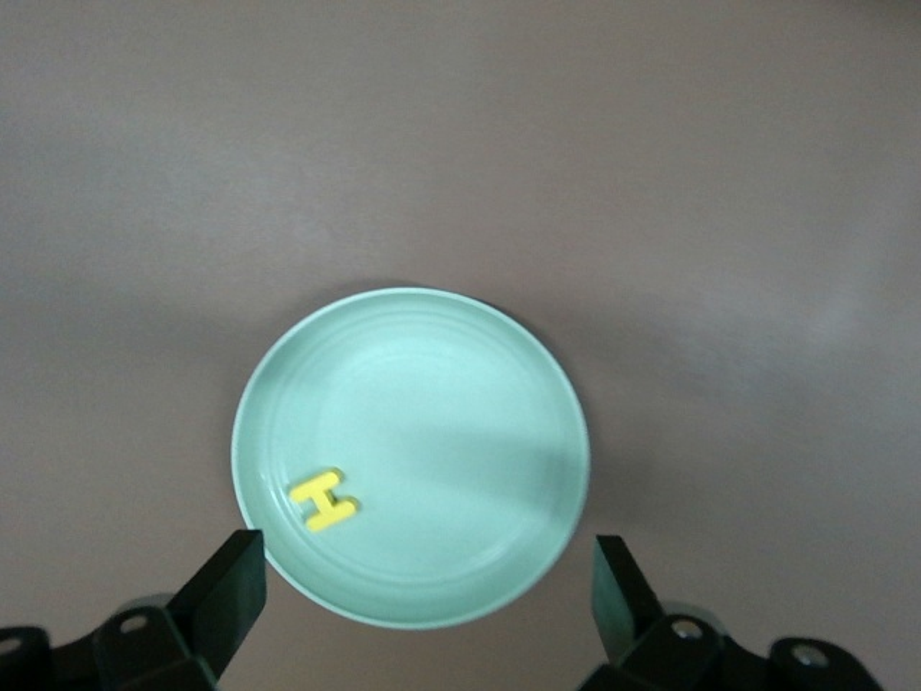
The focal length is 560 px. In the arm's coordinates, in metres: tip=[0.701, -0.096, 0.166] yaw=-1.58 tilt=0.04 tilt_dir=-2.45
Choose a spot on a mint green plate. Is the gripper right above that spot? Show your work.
Mint green plate: pixel (420, 392)
Spot straight below the gripper: (439, 422)
Error right in the image ≈ -0.010 m
Error up in the image ≈ 0.019 m
Image right, in the arm's axes = (cos(yaw), sin(yaw)) = (cos(-1.58), sin(-1.58)) = (-0.009, -1.000)
Image up, in the arm's axes = (-sin(yaw), cos(yaw)) = (1.000, -0.009)
Move = error right × image right + error up × image up = -0.010 × (-0.009, -1.000) + 0.019 × (1.000, -0.009) = (0.019, 0.010) m
New position = tip + move = (0.701, -0.096) + (0.019, 0.010) = (0.720, -0.086) m
Length of the move = √(0.019² + 0.010²) = 0.021 m
Lined up (within 0.02 m)? 0.021 ≥ 0.02, so no
